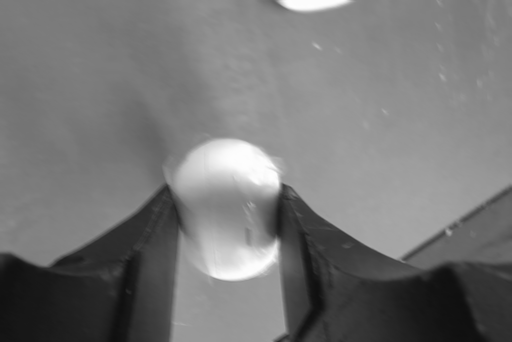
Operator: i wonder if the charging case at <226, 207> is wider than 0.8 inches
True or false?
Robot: true
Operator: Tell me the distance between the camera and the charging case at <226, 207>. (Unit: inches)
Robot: roughly 5.1 inches
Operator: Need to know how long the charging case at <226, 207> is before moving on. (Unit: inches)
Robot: roughly 2.3 inches
